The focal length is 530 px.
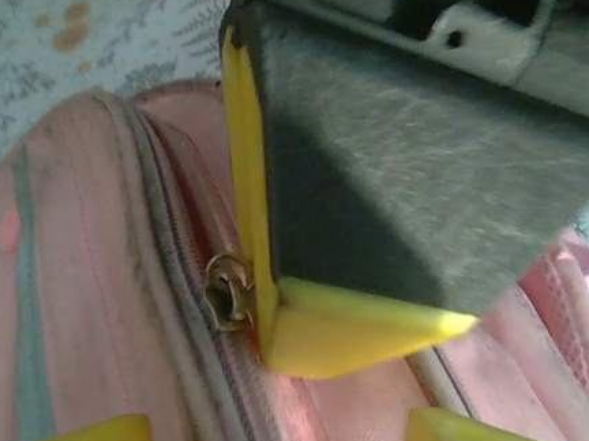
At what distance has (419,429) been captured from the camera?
8.5cm

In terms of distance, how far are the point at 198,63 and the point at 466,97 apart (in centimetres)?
39.4

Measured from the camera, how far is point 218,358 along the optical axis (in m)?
0.110

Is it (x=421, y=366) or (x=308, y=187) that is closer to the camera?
(x=308, y=187)

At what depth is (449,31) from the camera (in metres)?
0.075

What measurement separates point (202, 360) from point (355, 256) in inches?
1.93

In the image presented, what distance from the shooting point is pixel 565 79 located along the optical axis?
0.265ft

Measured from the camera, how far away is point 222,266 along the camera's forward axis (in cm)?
10.9

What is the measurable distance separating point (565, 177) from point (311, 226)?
39mm

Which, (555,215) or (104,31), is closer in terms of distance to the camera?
(555,215)

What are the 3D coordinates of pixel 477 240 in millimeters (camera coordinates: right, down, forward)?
(28, 3, 82)

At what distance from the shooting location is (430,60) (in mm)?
76

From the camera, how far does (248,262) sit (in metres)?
0.107

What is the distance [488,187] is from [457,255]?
11mm

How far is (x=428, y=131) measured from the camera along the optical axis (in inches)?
2.89

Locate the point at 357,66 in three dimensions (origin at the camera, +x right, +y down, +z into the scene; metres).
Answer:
(0.008, -0.020, 0.069)

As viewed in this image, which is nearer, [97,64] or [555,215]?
[555,215]

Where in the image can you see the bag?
(74,325)
